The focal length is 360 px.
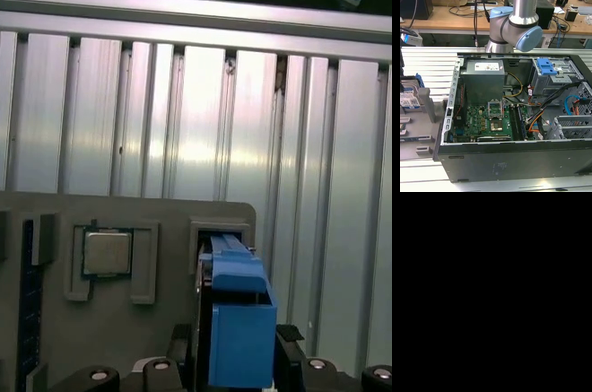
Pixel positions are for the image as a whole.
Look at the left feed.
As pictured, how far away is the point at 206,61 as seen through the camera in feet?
0.906

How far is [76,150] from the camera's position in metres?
0.277

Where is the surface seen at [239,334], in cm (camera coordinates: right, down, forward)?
(1.4, 4.4, 11.1)

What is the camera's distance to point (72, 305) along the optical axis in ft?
0.865

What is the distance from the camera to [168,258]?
262 millimetres

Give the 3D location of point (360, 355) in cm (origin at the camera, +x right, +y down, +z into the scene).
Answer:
(12.8, 12.5, 26.9)

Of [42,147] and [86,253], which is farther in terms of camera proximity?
[42,147]

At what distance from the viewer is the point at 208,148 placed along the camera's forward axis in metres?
0.275

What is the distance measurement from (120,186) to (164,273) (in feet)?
0.242

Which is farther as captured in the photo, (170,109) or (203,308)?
(170,109)

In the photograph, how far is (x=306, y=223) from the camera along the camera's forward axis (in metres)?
0.272

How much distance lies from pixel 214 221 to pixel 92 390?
157 mm

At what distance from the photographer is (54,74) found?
0.913 ft

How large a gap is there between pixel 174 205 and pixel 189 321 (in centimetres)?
8.6

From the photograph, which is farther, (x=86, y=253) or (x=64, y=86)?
(x=64, y=86)

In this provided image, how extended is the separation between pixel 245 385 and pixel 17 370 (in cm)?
19.5

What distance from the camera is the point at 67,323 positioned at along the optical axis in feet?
0.865

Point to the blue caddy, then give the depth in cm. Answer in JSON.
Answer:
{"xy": [241, 319], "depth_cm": 11.1}

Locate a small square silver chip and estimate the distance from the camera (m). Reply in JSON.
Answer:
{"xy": [108, 252], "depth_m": 0.256}
